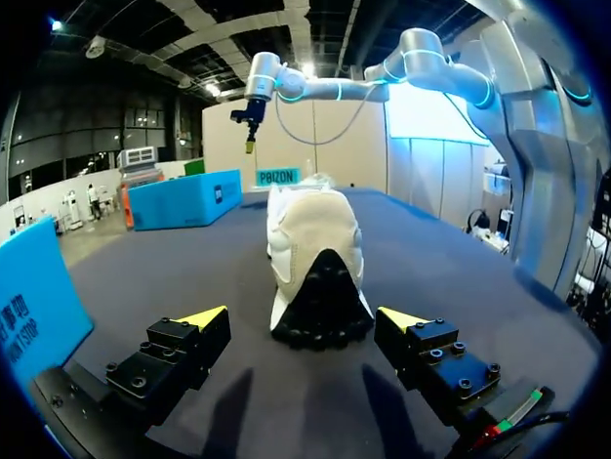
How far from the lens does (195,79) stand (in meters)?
4.23

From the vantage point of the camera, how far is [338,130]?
2131 mm

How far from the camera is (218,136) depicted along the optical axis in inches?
96.90

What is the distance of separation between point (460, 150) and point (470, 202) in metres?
0.73

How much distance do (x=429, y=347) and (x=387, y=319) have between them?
0.104ft

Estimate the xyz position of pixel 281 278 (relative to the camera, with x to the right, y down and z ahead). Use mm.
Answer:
(-18, 37, 150)

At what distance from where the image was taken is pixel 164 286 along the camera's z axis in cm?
23.5

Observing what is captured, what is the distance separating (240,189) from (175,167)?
4729 millimetres

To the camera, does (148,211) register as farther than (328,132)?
No

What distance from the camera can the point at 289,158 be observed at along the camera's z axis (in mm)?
2399

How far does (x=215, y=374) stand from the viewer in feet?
0.39

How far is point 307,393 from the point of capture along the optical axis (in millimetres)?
110

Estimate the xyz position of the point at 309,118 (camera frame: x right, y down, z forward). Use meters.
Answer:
(0.053, -1.290, 2.159)

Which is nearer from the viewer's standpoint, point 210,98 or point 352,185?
point 352,185

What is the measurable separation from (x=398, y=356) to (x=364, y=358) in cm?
7.7

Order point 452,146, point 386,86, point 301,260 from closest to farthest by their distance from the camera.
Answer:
point 301,260, point 386,86, point 452,146

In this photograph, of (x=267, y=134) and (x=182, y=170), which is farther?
(x=182, y=170)

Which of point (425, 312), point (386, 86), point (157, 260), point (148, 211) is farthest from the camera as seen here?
point (386, 86)

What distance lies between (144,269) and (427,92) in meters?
2.31

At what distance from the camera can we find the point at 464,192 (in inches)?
83.72

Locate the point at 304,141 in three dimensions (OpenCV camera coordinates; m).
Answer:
(-0.016, -1.032, 2.260)

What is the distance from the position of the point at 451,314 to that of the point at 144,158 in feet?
11.87

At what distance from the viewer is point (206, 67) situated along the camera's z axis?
3829mm
